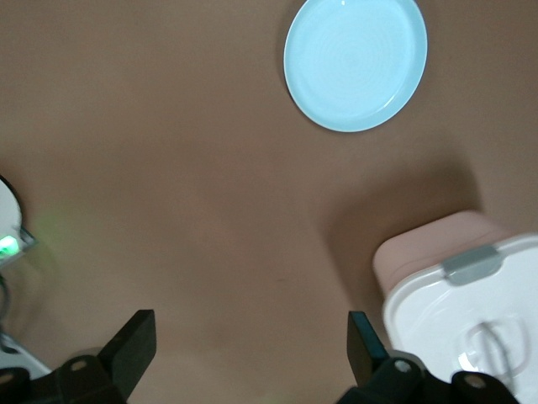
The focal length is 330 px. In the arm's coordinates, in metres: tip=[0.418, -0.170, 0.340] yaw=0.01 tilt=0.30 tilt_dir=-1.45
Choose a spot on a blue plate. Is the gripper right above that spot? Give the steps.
Blue plate: pixel (356, 52)
Spot straight below the gripper: (256, 159)
Error right in the picture ~ 0.136 m
Error up in the picture ~ 0.145 m
Picture right, in the arm's axes = (cos(yaw), sin(yaw)) = (cos(0.01), sin(0.01)) = (1.000, 0.010)
Picture up, in the arm's axes = (-sin(yaw), cos(yaw)) = (-0.010, 1.000)
Move = error right * picture right + error up * picture up = 0.136 * (1.000, 0.010) + 0.145 * (-0.010, 1.000) = (0.135, 0.146) m
New position = tip + move = (0.418, -0.170) + (0.135, 0.146) = (0.553, -0.024) m
Distance to move = sqrt(0.135**2 + 0.146**2) = 0.199 m
Lined up (within 0.02 m)? 0.199 >= 0.02, so no
